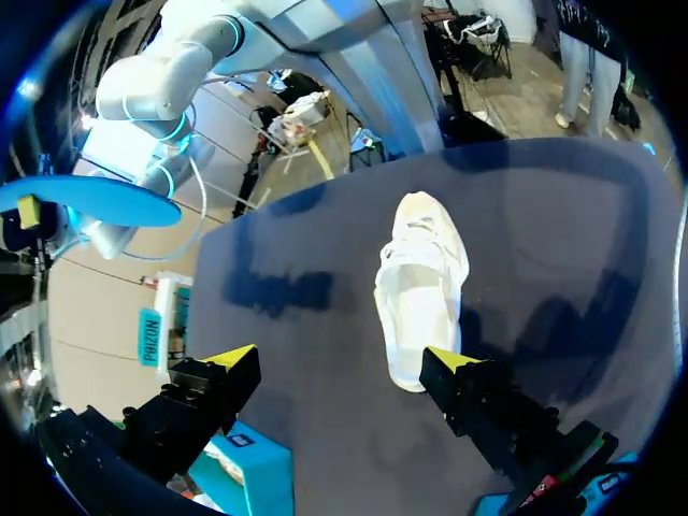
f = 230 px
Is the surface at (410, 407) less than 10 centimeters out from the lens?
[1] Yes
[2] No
2
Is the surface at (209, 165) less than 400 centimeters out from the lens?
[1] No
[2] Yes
2
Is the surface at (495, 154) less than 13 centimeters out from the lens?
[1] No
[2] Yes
1
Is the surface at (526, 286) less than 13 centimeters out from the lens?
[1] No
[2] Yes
1
